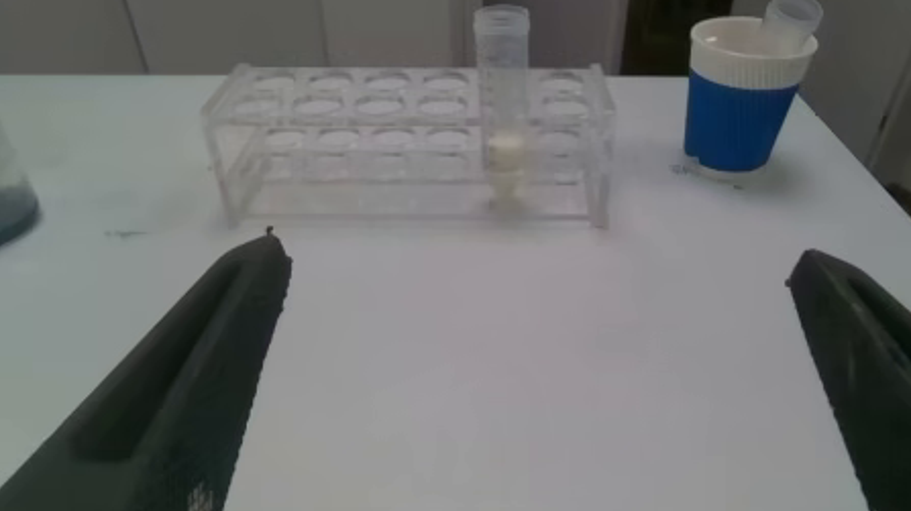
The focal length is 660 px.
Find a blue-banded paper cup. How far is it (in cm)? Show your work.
Position in the image: (744, 82)
Endpoints: (745, 173), (755, 18)
Span in the image = sqrt((755 - 745)**2 + (173 - 18)**2) = 155 px
Actual span ~ 10.3 cm
Distance from the camera = focal length * actual span / span in the image = 660 * 10.3 / 155 = 43.9 cm
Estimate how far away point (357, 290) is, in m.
0.367
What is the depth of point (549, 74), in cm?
42.6
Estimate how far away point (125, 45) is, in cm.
137.1
